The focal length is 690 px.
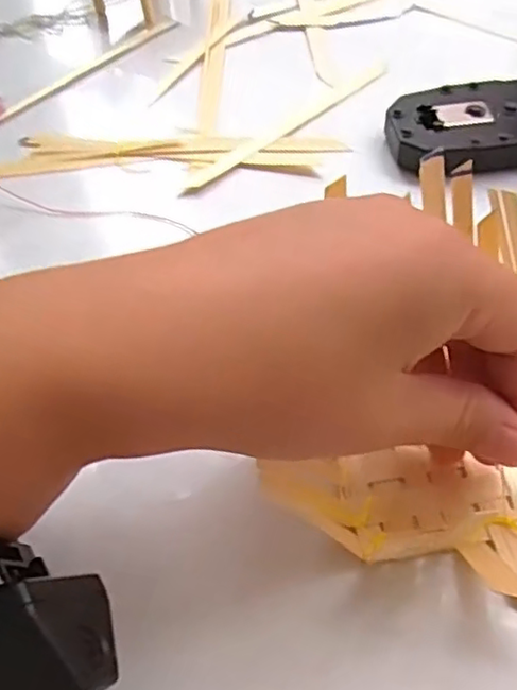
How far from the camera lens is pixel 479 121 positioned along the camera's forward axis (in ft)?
1.090

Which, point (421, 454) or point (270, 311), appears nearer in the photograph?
point (270, 311)

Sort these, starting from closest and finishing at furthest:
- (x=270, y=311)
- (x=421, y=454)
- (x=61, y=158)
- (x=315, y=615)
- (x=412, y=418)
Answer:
(x=270, y=311) < (x=412, y=418) < (x=315, y=615) < (x=421, y=454) < (x=61, y=158)

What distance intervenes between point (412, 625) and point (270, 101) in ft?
0.917

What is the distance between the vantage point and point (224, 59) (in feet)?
1.325

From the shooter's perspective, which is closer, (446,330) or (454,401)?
(446,330)

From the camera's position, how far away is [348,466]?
0.237 meters

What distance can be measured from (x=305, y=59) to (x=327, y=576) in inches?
11.69

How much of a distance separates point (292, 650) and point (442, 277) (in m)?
0.120

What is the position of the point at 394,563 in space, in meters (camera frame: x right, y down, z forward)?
(0.044, 0.070, 0.217)

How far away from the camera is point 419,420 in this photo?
0.184 meters

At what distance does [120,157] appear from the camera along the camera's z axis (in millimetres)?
351

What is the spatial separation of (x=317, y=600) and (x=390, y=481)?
48mm

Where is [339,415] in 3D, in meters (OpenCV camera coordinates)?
(0.020, 0.017, 0.169)

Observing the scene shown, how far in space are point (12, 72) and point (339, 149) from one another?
0.209m

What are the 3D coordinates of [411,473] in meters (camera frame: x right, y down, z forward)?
(0.053, 0.045, 0.235)

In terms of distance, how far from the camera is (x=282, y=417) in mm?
164

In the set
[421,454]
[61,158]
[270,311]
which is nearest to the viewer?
[270,311]

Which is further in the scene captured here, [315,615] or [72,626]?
[315,615]

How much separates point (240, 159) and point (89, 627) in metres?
0.241

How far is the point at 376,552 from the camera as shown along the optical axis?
0.715ft

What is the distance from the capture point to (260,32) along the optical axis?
42.3cm

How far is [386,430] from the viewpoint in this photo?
178 millimetres
